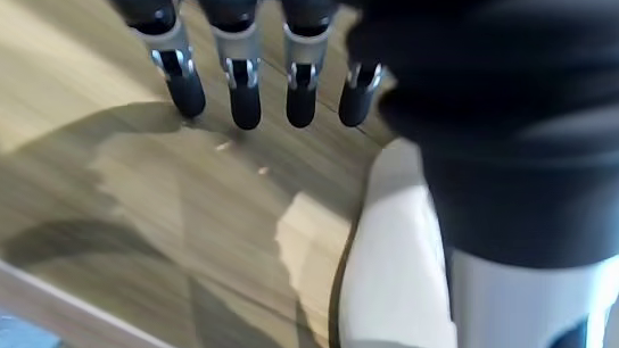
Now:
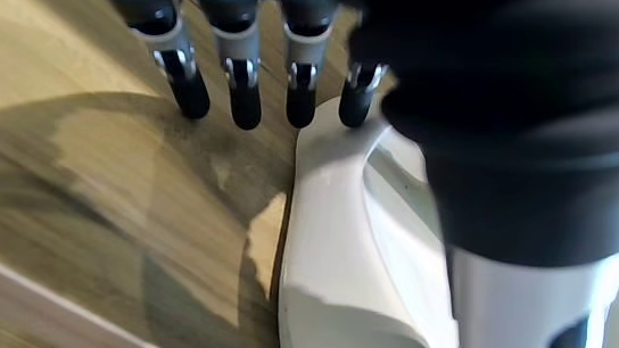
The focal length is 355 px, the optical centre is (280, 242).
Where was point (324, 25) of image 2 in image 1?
on the gripper
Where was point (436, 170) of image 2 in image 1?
on the gripper
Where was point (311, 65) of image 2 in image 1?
on the gripper
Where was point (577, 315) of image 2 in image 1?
on the gripper
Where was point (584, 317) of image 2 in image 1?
on the gripper
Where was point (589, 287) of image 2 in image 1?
on the gripper
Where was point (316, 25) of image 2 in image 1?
on the gripper
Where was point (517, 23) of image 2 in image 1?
on the gripper
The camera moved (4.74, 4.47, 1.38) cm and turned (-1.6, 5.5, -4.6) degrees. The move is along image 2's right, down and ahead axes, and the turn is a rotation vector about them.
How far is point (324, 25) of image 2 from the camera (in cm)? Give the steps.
Same point in image 1: it moves with the camera, so can't triangulate
Depth: about 11.4 cm
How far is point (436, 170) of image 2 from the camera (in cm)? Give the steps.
Same point in image 1: it moves with the camera, so can't triangulate
Depth: about 6.0 cm
